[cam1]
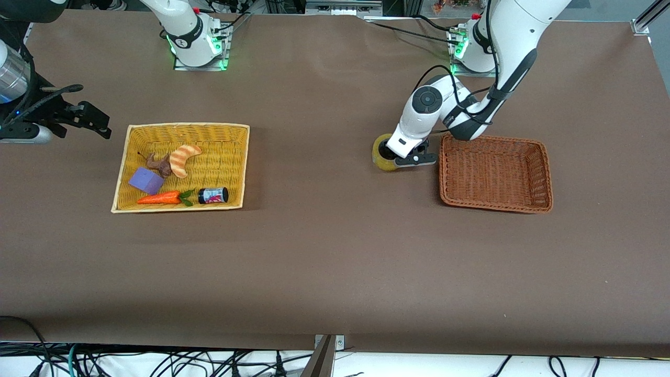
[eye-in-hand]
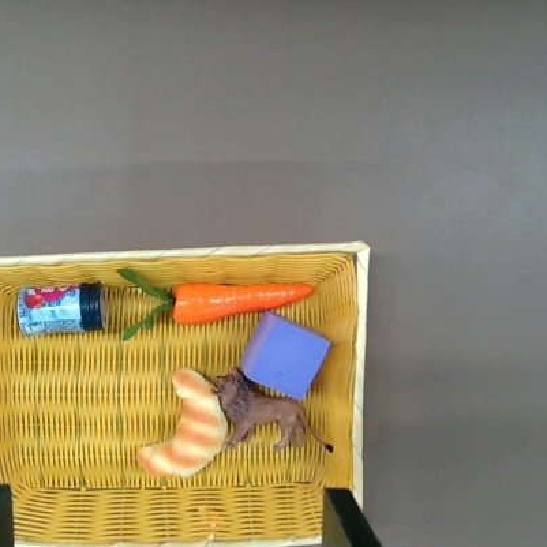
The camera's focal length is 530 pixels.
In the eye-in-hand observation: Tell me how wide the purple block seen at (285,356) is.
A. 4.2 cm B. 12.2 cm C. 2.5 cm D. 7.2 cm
D
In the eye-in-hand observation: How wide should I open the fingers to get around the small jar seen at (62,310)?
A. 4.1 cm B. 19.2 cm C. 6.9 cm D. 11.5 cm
A
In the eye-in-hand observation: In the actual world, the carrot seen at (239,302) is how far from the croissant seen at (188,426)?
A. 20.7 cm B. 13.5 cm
B
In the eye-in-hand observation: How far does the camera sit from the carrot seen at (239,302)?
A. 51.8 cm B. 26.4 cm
A
